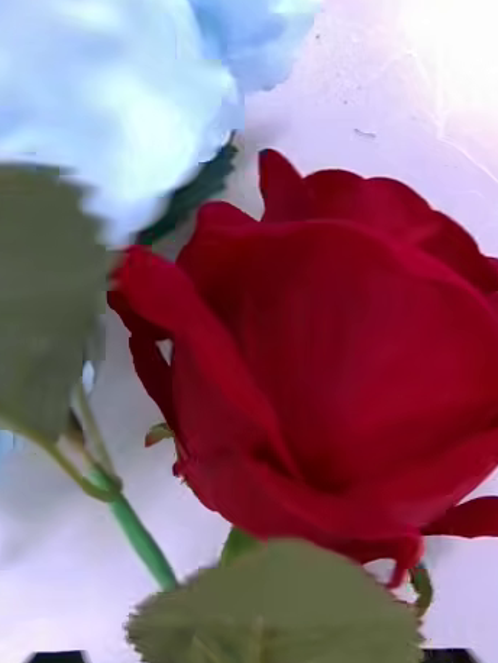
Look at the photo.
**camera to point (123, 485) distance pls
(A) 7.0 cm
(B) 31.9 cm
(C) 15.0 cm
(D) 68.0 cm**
C

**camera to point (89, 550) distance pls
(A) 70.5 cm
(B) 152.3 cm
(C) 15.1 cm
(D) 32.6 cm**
C

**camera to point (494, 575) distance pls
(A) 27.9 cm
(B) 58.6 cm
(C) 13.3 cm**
C

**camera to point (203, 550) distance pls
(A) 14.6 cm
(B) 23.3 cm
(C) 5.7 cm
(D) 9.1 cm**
A

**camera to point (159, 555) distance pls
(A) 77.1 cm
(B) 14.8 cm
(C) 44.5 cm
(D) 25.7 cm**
B

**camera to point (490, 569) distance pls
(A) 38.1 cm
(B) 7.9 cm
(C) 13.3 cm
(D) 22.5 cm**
C

